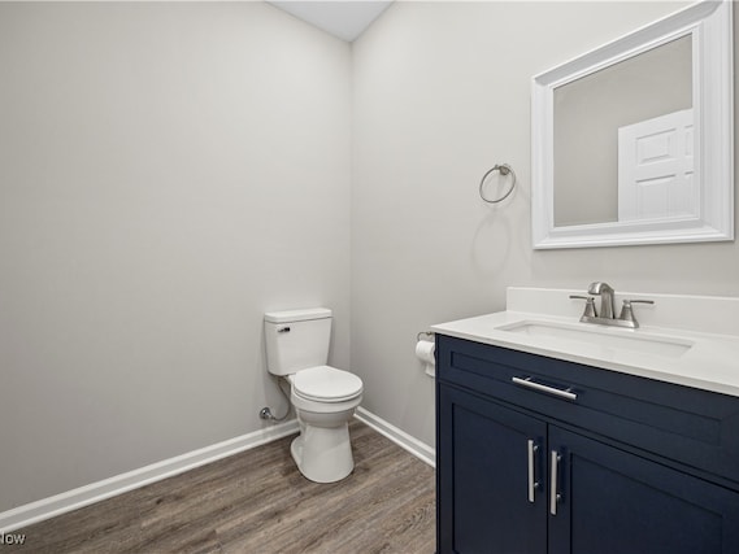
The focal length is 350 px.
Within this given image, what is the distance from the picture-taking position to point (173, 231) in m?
1.79

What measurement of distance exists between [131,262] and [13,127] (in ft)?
2.18

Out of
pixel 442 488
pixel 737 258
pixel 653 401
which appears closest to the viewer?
pixel 653 401

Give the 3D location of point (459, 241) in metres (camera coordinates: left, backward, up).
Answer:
(-0.45, -1.75, 0.17)

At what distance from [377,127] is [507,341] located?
169cm

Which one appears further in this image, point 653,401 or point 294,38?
point 294,38

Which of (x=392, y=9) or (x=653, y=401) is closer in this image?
(x=653, y=401)

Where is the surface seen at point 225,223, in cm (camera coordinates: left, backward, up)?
(80, -195, 30)

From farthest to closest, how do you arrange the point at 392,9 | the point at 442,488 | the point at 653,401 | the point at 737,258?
the point at 392,9, the point at 442,488, the point at 737,258, the point at 653,401

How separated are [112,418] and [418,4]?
8.68 feet

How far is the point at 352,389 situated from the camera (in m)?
1.75

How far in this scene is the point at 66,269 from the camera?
60.4 inches

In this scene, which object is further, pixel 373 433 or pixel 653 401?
pixel 373 433

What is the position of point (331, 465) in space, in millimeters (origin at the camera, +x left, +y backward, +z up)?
(186, -1745, -938)

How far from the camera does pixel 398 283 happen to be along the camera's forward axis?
2096mm

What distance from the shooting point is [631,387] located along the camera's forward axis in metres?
0.79

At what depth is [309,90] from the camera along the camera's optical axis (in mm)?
2248

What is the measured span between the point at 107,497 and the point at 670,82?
2780mm

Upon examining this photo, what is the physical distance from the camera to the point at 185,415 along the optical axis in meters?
1.86

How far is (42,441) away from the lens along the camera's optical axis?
151 cm

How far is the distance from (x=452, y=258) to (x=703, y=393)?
1.16 metres

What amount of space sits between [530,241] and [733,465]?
37.4 inches

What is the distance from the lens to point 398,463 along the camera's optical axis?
188 centimetres
